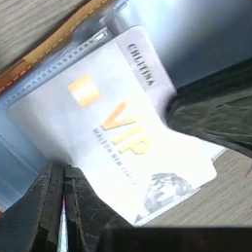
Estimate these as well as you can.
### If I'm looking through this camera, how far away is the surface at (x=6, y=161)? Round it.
14 cm

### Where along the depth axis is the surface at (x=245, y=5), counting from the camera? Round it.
17 cm

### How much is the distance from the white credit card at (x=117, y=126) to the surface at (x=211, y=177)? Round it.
6 cm

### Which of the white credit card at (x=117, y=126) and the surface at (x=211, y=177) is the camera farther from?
the surface at (x=211, y=177)

